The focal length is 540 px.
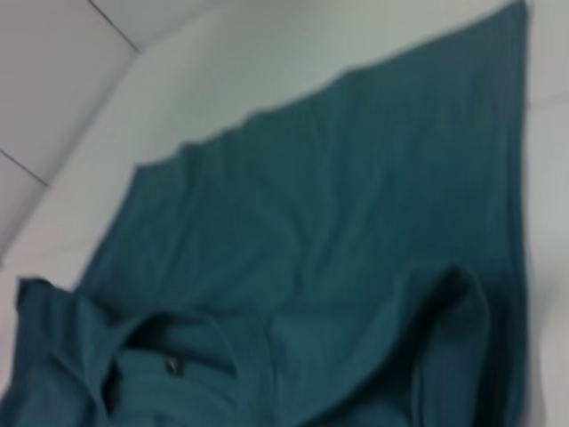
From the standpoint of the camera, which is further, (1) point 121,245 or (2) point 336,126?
(1) point 121,245

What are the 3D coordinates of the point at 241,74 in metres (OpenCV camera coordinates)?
(-0.065, -0.193, 0.730)

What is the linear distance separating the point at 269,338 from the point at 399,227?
0.394 ft

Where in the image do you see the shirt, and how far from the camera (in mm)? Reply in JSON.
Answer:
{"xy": [338, 223], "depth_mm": 411}

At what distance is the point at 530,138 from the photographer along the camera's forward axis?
0.355 metres

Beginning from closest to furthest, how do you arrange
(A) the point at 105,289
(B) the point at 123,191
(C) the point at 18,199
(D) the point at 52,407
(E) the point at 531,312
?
(E) the point at 531,312
(D) the point at 52,407
(A) the point at 105,289
(B) the point at 123,191
(C) the point at 18,199

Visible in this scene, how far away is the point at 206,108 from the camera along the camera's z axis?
2.399ft

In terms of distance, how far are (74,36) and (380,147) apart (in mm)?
926

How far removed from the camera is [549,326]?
279mm

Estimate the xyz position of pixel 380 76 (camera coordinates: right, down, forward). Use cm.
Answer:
(8.4, -12.9, 49.9)

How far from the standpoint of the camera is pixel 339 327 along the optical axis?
348 millimetres

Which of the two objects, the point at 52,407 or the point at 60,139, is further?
the point at 60,139

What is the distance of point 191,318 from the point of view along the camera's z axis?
450mm

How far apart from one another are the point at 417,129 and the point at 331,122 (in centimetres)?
10.4

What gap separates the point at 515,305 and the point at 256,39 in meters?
0.596

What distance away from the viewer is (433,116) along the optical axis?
1.378ft

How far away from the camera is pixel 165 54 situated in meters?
1.029

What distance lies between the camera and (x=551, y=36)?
1.311ft
